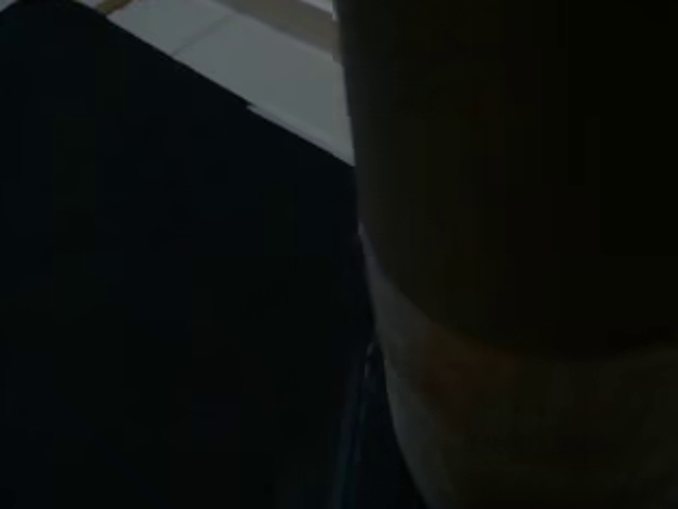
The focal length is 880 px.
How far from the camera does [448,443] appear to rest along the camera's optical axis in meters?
0.060

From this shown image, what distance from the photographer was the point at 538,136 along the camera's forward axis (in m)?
0.047

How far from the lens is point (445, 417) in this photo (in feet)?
0.193

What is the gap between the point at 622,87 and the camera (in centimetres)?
4.3

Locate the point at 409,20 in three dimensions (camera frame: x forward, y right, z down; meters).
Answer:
(0.047, 0.004, -0.013)

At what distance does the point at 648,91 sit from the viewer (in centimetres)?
4.3

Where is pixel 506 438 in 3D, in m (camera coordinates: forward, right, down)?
(0.057, 0.011, 0.012)

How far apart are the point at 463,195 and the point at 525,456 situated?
0.060 feet

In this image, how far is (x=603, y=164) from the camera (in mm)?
46

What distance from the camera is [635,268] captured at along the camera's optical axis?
0.164ft

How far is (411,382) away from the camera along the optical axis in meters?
0.060

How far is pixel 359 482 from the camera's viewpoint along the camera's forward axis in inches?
2.64

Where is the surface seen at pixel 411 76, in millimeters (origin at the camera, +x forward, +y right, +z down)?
(49, 4, -10)

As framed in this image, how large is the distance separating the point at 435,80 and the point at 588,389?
0.072ft
